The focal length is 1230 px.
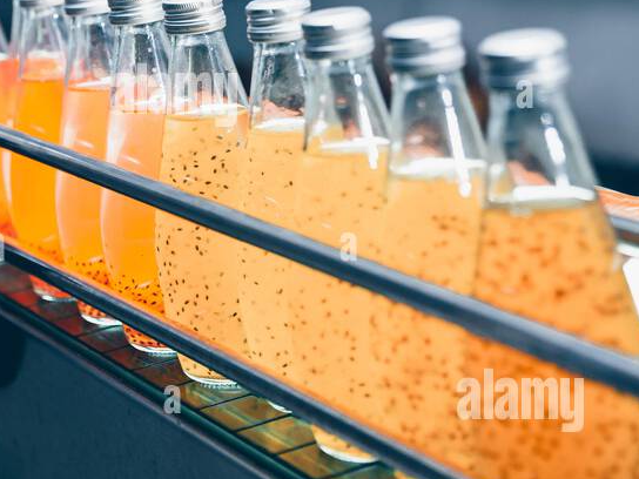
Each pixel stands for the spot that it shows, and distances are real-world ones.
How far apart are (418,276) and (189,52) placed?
0.22 m

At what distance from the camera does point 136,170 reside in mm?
769

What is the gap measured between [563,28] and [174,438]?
2.96 m

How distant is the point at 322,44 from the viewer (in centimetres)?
59

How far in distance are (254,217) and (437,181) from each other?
0.09m

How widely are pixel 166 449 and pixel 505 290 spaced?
245 millimetres

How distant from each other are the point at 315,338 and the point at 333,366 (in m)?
0.02

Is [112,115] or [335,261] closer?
[335,261]

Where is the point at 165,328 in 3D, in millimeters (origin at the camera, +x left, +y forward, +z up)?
(85, 671, -49)

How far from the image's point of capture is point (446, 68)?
549 millimetres

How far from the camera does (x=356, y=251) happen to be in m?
0.62

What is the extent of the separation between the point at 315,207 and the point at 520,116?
0.14m

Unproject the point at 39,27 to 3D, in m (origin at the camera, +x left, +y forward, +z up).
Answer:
(0.20, 0.87, 0.15)

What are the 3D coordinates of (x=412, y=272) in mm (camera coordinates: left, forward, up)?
(-44, 599, -16)

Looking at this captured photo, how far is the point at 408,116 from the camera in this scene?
58 centimetres

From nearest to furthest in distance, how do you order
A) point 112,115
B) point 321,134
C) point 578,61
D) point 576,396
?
point 576,396 < point 321,134 < point 112,115 < point 578,61

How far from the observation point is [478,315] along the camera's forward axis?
488mm

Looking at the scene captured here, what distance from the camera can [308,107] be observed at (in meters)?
0.64

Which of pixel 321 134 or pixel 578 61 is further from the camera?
pixel 578 61

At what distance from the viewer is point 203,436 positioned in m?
0.68

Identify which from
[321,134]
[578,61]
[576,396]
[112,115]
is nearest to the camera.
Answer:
[576,396]

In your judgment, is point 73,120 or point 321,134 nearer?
point 321,134

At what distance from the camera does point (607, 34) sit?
3.29 metres
